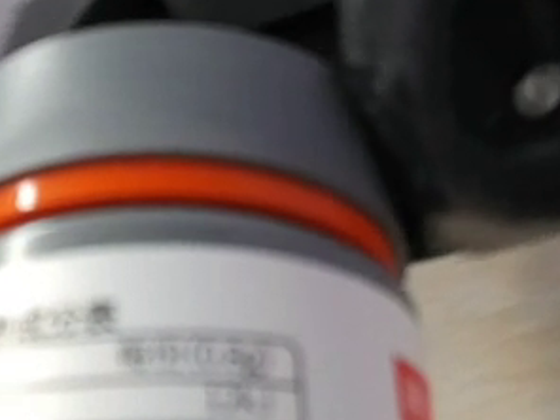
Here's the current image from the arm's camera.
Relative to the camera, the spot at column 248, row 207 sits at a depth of 7.8 centimeters.
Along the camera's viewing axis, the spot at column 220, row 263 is 7.3 centimeters out.
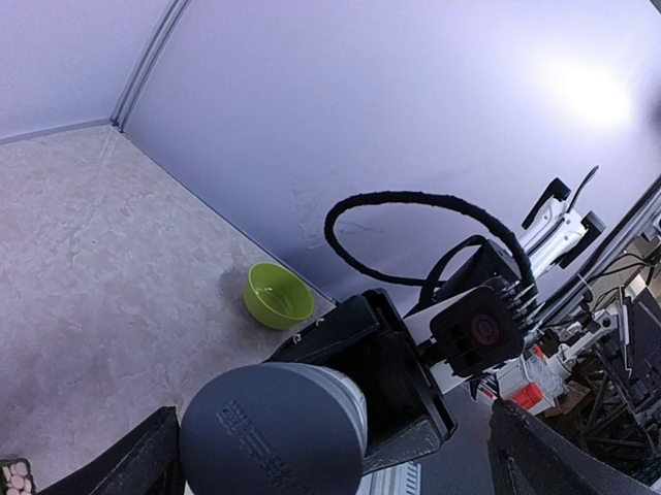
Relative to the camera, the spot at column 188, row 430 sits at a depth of 8.3 centimeters.
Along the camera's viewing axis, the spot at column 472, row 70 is 56.8 centimeters out.
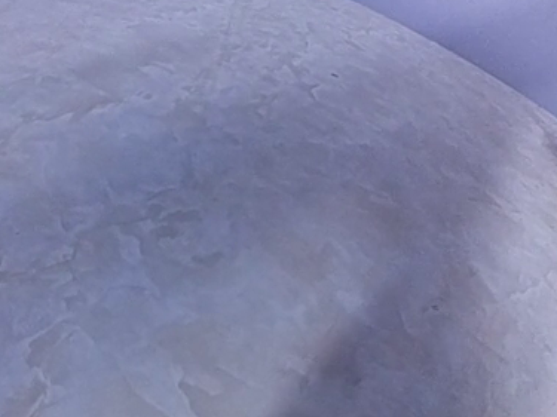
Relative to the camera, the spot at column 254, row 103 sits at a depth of 28.7 centimeters.
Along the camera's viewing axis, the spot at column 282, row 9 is 46.5 centimeters out.
